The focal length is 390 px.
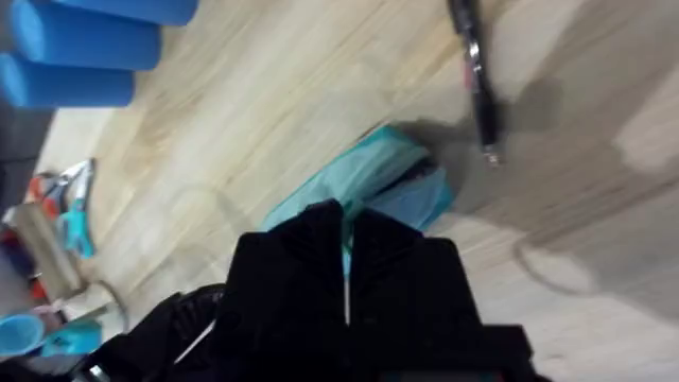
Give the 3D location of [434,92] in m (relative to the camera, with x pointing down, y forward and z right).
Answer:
(-0.063, 0.267, 0.062)

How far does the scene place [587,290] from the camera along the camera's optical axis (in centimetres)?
25.2

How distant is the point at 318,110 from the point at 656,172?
228 mm

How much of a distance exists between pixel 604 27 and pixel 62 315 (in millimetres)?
827

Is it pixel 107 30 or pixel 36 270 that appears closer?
pixel 107 30

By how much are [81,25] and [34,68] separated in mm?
75

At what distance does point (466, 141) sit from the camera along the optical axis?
10.44 inches

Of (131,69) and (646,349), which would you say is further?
(131,69)

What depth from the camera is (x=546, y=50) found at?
0.226 meters

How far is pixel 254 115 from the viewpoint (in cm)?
36.0

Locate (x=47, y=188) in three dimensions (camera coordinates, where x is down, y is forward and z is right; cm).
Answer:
(0.5, 62.3, -47.7)

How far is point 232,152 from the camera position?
38.9cm

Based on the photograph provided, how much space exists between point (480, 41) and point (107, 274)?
0.649 meters

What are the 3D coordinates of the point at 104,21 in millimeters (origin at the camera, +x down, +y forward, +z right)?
(-150, 356, -220)

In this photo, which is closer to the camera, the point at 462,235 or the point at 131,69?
the point at 462,235

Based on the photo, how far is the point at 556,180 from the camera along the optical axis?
9.58 inches

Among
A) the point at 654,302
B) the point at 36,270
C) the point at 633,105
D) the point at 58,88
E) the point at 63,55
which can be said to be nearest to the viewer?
the point at 633,105

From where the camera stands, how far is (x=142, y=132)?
0.459m

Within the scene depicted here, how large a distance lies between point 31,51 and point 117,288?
0.416m

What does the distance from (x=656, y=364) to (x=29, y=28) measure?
52.5 centimetres

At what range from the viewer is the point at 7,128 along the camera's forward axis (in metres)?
1.901

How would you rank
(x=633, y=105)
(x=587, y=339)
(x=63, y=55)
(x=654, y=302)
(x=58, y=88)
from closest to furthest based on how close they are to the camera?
(x=633, y=105) → (x=654, y=302) → (x=587, y=339) → (x=63, y=55) → (x=58, y=88)

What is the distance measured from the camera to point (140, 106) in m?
0.447
